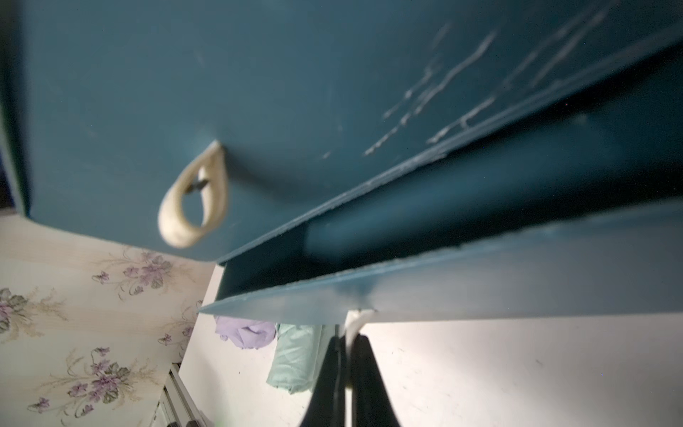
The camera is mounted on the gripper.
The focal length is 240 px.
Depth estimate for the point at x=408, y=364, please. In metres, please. 0.188 m
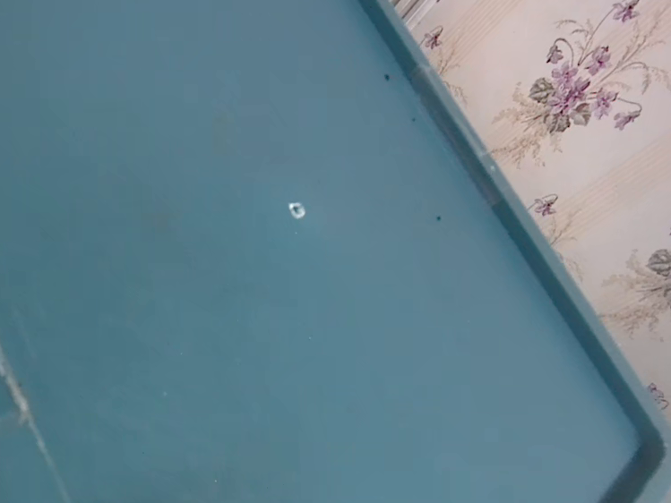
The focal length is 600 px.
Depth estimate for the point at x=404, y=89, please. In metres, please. 0.214 m
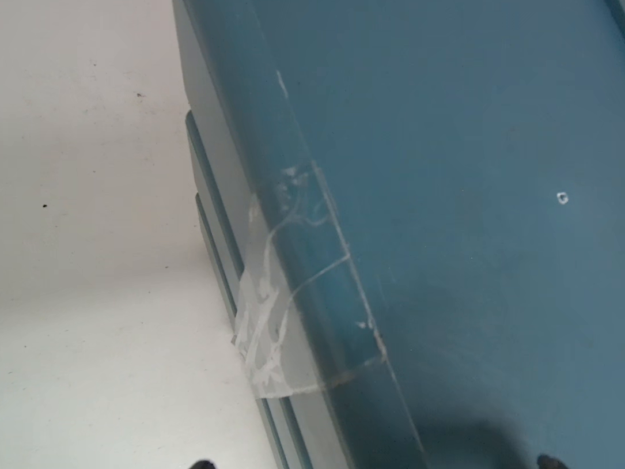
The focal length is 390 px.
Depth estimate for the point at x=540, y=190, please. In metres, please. 0.118 m
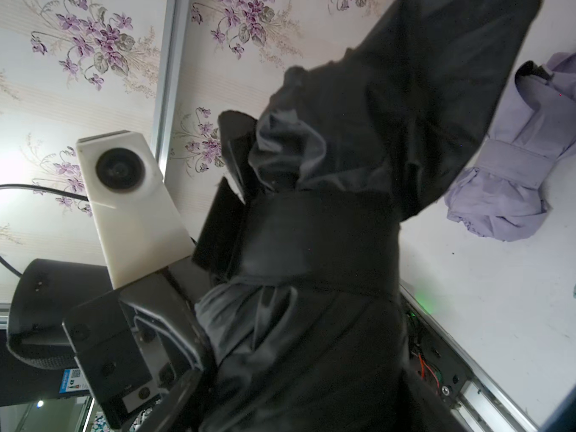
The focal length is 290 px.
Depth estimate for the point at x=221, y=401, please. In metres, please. 0.078 m
